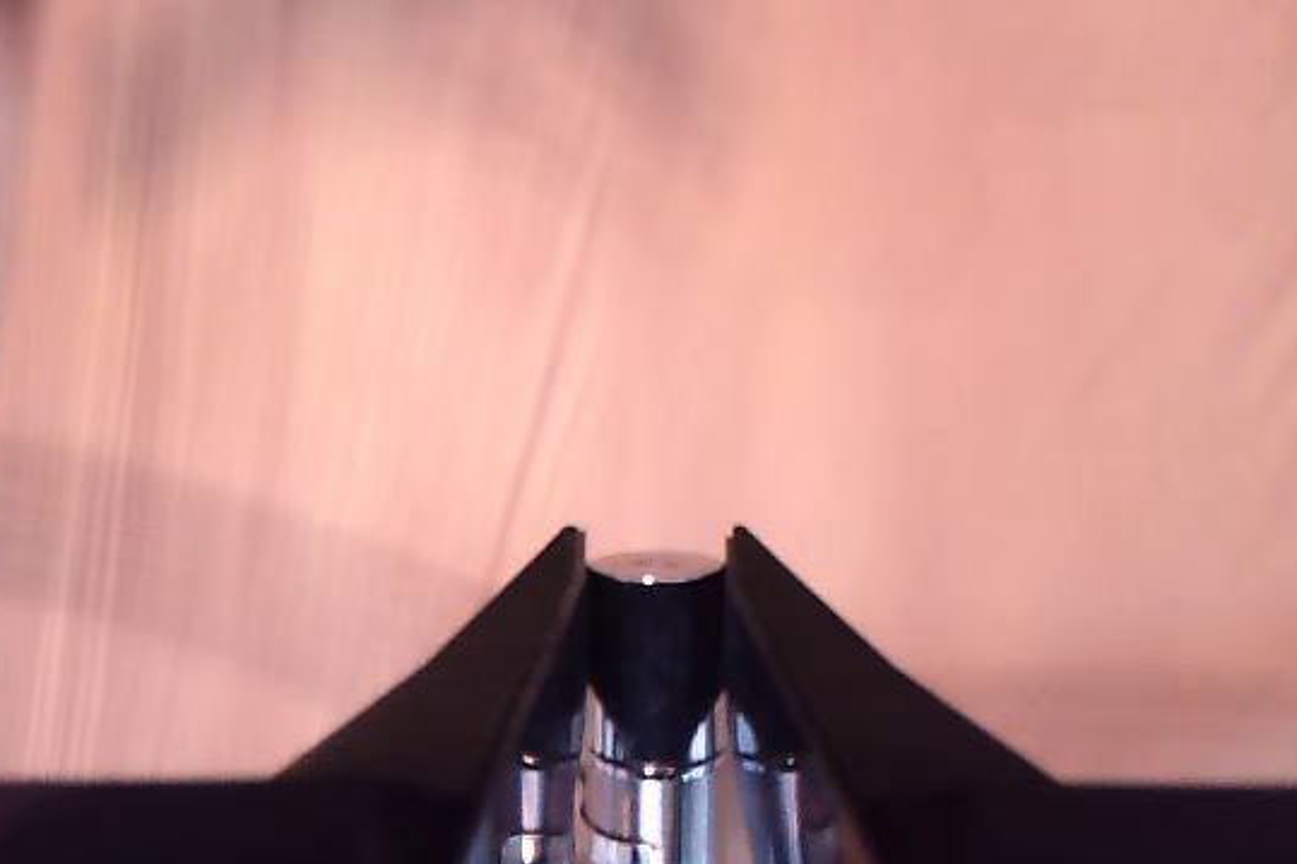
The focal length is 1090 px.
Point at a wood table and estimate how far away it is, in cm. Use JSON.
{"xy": [934, 232], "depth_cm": 24.9}
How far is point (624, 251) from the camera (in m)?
0.244
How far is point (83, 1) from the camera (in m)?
0.253
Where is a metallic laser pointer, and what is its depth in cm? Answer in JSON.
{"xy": [650, 715], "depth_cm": 11.3}
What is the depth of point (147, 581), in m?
0.222
